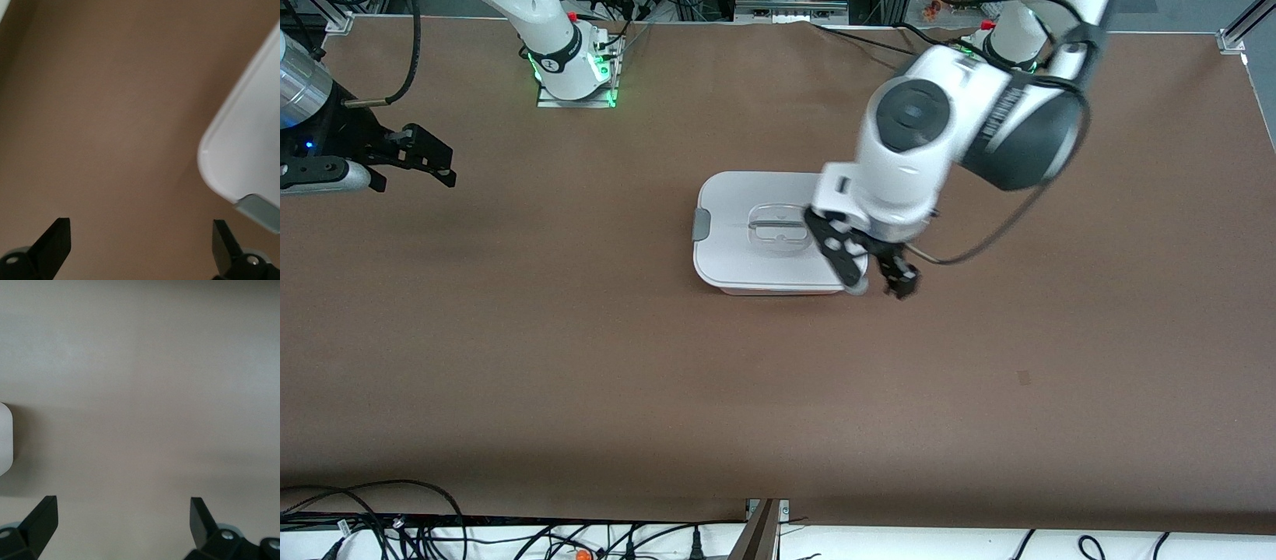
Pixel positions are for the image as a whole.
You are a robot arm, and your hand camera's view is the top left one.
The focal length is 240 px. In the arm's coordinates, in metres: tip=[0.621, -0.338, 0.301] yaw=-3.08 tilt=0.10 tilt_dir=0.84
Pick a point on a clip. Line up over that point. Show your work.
Clip: pixel (261, 210)
Spot straight below the gripper: (159, 158)
Gap right in the image ~ 0.134 m
Gap up in the image ~ -0.065 m
Image right, in the arm's axes = (cos(yaw), sin(yaw)) = (cos(-3.08), sin(-3.08)) = (-0.998, -0.062)
Image up, in the arm's axes = (-sin(yaw), cos(yaw)) = (0.062, -0.998)
Move = gap right * image right + gap up * image up = 0.134 * (-0.998, -0.062) + (-0.065) * (0.062, -0.998) = (-0.138, 0.057) m
New position = tip + move = (0.621, -0.338) + (-0.138, 0.057) = (0.483, -0.281) m
Distance to move = sqrt((-0.138)**2 + 0.057**2) = 0.149 m
Lined up to begin with (within 0.02 m)? 0.149 >= 0.02, so no
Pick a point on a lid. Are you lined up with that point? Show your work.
Lid: pixel (267, 132)
Spot straight below the gripper: (159, 158)
Gap right in the image ~ 0.138 m
Gap up in the image ~ 0.039 m
Image right, in the arm's axes = (cos(yaw), sin(yaw)) = (cos(-3.08), sin(-3.08)) = (-0.998, -0.062)
Image up, in the arm's axes = (-sin(yaw), cos(yaw)) = (0.062, -0.998)
Move = gap right * image right + gap up * image up = 0.138 * (-0.998, -0.062) + 0.039 * (0.062, -0.998) = (-0.135, -0.047) m
New position = tip + move = (0.621, -0.338) + (-0.135, -0.047) = (0.486, -0.385) m
Distance to move = sqrt((-0.135)**2 + (-0.047)**2) = 0.143 m
Lined up (within 0.02 m)? 0.143 >= 0.02, so no
